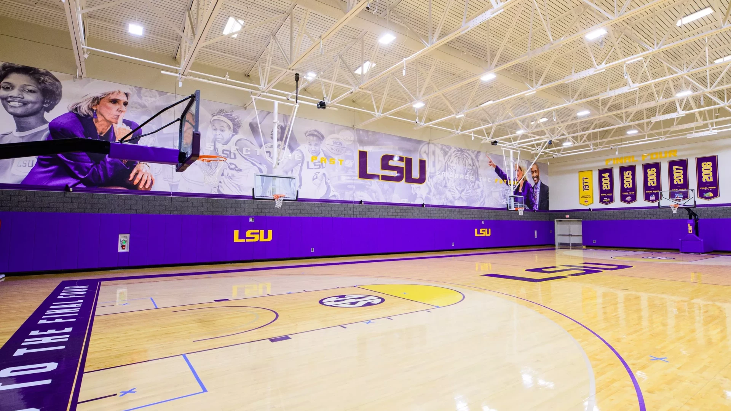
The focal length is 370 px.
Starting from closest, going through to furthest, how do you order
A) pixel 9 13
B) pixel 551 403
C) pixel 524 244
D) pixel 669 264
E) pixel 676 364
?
pixel 551 403 < pixel 676 364 < pixel 9 13 < pixel 669 264 < pixel 524 244

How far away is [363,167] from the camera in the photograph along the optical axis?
1514 cm

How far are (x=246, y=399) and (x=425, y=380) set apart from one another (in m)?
1.34

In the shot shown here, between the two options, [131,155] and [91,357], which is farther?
[131,155]

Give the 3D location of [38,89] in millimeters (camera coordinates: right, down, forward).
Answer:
(-8387, -2984, 9469)

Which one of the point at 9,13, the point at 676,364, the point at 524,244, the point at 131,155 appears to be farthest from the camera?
the point at 524,244

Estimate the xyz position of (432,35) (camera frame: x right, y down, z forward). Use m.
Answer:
(1.96, -4.96, 10.77)

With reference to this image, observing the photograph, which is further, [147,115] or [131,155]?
[147,115]

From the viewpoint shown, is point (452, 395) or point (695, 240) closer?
point (452, 395)

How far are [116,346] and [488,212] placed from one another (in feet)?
59.9

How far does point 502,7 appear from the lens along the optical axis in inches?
267

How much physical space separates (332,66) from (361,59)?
8.62 ft

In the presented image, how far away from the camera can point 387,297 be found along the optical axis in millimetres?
6398

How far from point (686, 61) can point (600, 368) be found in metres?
13.1

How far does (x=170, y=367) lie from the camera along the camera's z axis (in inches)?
124

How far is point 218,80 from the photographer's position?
12.1m

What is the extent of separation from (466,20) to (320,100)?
5.50 meters

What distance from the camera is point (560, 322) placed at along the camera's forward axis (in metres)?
4.70

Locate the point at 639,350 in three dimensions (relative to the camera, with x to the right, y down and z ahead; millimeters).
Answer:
(2712, 1432, 3648)

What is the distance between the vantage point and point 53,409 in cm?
241

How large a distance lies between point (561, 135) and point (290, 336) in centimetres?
2043

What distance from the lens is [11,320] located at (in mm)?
4711

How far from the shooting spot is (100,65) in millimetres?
10234
